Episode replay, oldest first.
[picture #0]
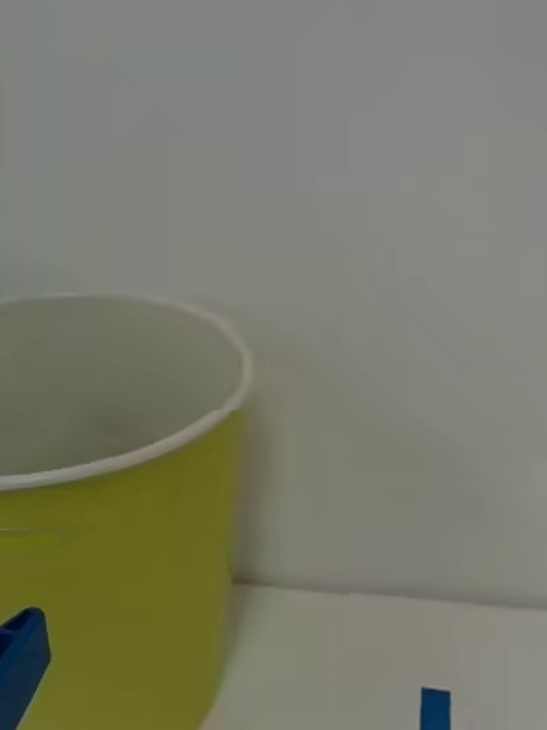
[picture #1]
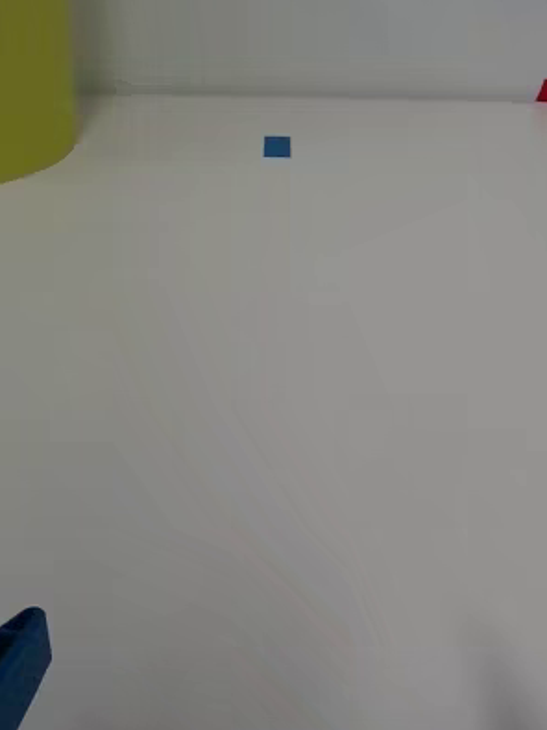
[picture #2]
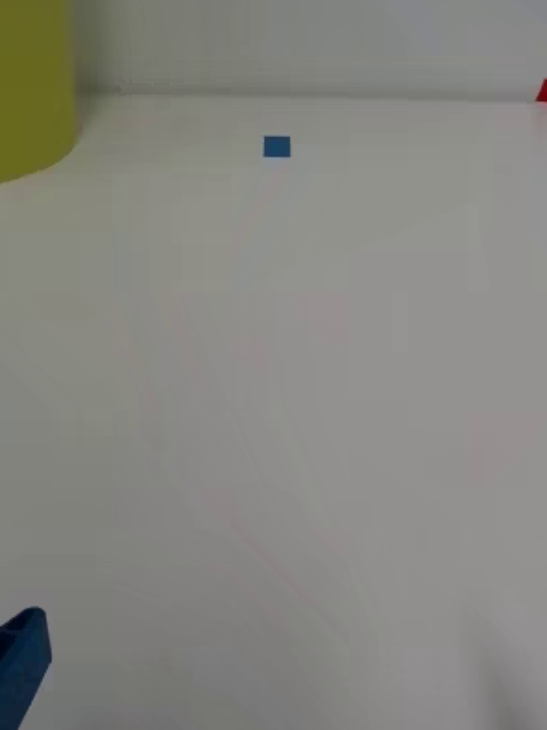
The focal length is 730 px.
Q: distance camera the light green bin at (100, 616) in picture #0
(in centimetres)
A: about 33.5 centimeters
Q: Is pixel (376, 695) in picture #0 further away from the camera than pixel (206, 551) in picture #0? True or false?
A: true
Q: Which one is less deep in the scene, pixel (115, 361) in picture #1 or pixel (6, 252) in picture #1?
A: pixel (115, 361) in picture #1
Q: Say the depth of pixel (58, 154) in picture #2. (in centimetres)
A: about 49.7 centimeters
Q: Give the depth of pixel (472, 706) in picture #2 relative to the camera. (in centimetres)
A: about 20.1 centimeters
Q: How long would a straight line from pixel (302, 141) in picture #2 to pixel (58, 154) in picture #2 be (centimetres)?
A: about 17.0 centimeters
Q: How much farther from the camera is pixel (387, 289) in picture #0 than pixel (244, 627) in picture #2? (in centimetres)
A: 21.5 centimeters
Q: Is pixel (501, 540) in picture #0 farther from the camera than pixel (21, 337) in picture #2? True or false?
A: true
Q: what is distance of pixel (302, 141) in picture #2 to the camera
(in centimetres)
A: about 53.8 centimeters
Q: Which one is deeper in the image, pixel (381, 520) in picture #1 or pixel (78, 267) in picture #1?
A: pixel (78, 267) in picture #1
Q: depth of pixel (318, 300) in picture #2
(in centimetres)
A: about 37.1 centimeters
